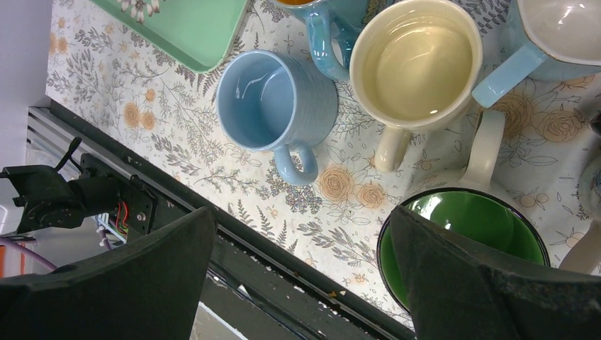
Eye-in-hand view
1. In the camera's view, would moving the gripper a little to the right bring it sideways nearer to the cream mug @ <416, 59>?
yes
2. From the viewpoint of someone facing the lens, which side is the cream mug @ <416, 59> on when compared to the light blue mug @ <276, 95>, right or left?
left
3. In a camera frame with z pointing forward, is the z-offset from the light blue mug @ <276, 95> to the blue-handled mug @ <334, 18> negative or positive?
negative
